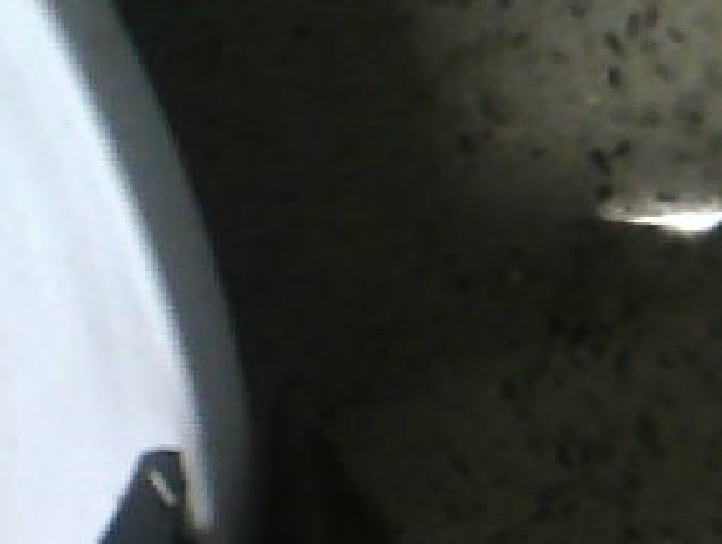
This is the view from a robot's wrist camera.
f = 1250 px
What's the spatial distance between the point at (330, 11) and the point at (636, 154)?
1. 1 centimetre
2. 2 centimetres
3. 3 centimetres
3. 3 centimetres
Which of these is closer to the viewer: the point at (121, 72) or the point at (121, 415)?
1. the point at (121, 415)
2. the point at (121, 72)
2. the point at (121, 72)
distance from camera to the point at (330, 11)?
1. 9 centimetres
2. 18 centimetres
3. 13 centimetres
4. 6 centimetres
3. 13 centimetres
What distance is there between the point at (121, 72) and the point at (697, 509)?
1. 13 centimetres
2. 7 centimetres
2. 7 centimetres
